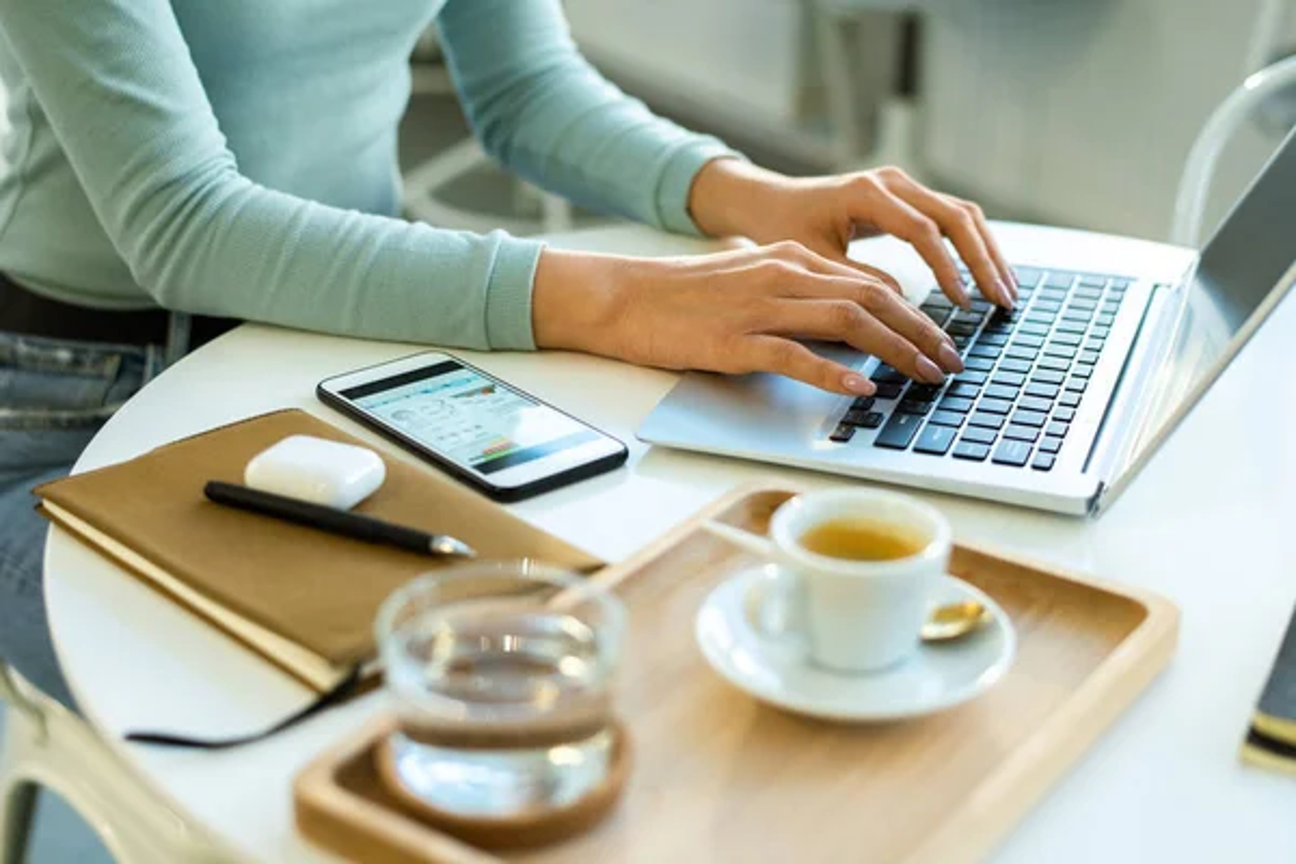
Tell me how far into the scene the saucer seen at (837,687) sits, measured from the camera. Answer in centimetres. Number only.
80.7
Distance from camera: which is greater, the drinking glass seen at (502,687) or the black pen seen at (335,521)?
black pen
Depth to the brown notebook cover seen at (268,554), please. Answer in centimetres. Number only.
89.2
